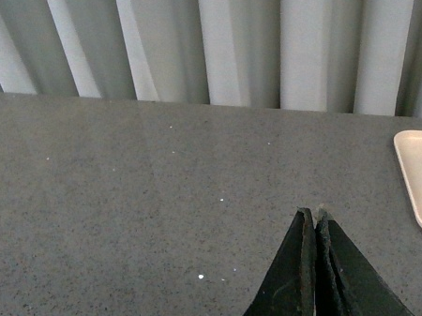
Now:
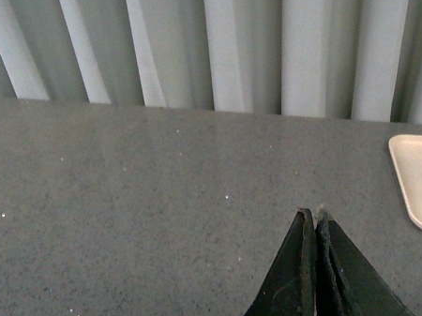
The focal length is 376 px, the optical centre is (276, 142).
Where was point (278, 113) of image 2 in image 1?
[277, 108]
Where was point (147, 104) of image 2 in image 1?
[139, 98]
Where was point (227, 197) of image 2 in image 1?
[222, 200]
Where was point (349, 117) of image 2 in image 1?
[351, 111]
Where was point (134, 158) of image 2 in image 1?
[124, 158]
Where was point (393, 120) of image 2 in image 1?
[398, 114]
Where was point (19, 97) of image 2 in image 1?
[5, 91]
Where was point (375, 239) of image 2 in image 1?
[380, 246]
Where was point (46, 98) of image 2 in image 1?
[33, 92]
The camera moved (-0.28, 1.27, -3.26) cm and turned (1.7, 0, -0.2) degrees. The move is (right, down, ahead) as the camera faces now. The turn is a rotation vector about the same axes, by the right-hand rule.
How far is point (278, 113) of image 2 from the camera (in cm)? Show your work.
Same point in image 1: (277, 108)
Lens distortion: small
Without the rotation = (277, 108) rotated by (-1.7, 0, 0.2) degrees = (277, 119)
Disparity in y = 119 − 113 = 6 px, too small to triangulate
Depth ≈ 72.7 cm
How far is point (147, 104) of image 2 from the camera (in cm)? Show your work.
Same point in image 1: (139, 98)
Lens distortion: small
Without the rotation = (139, 98) rotated by (-1.7, 0, 0.2) degrees = (140, 109)
Disparity in x = 140 − 147 = -7 px, too small to triangulate
Depth ≈ 72.3 cm
